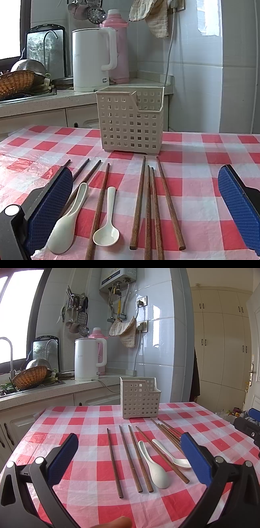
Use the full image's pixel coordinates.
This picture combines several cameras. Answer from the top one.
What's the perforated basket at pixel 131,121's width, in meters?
0.151
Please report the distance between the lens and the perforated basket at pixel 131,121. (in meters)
0.451
